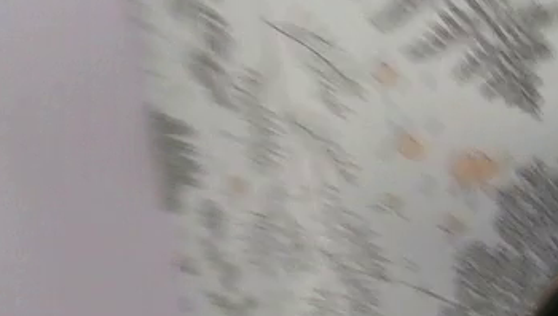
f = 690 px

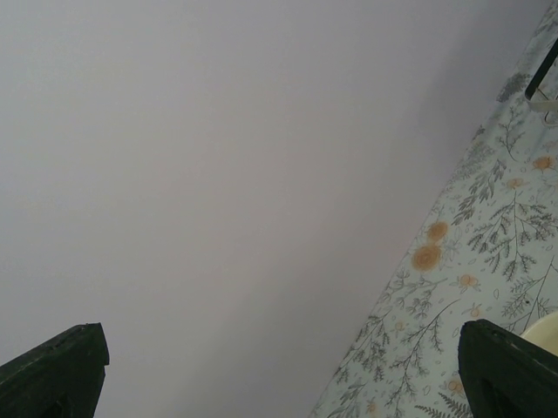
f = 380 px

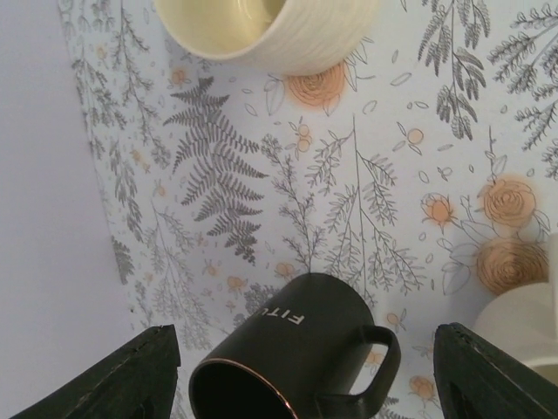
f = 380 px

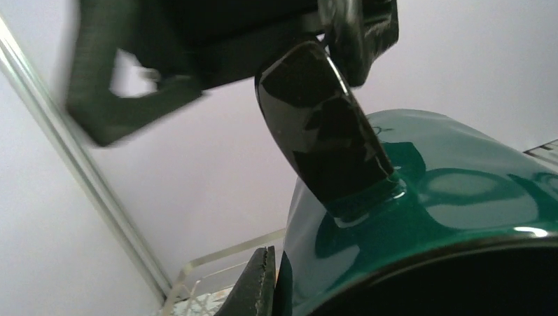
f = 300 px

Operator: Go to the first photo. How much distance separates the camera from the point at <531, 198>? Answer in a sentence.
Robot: That's 10.3 in.
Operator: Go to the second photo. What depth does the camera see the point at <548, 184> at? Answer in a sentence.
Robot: I'd estimate 16.7 in.
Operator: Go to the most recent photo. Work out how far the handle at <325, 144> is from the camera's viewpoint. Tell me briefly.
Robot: About 2.8 in from the camera.
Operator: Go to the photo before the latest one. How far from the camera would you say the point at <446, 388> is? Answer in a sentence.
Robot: It's roughly 3.4 in from the lens.
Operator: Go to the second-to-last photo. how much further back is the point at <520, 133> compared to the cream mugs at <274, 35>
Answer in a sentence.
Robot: The point at <520, 133> sits 1.2 in further back.
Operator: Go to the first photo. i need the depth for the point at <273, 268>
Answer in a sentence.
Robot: That's 13.6 in.
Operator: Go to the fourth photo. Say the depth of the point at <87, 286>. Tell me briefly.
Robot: Somewhere near 18.5 in.
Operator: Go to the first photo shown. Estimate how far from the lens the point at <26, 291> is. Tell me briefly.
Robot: Approximately 11.9 in.
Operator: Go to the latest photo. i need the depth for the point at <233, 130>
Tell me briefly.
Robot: Roughly 21.4 in from the viewpoint.
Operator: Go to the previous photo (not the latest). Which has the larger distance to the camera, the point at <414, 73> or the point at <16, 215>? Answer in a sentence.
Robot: That would be the point at <16, 215>.
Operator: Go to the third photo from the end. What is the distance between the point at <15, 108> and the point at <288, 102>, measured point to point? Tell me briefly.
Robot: About 9.6 in.
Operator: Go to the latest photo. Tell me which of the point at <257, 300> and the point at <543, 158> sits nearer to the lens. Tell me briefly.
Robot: Going with the point at <257, 300>.
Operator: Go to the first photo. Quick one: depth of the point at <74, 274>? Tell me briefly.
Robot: Looks like 12.8 in.
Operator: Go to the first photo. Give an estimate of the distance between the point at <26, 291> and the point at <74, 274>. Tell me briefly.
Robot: Somewhere around 1.1 in.
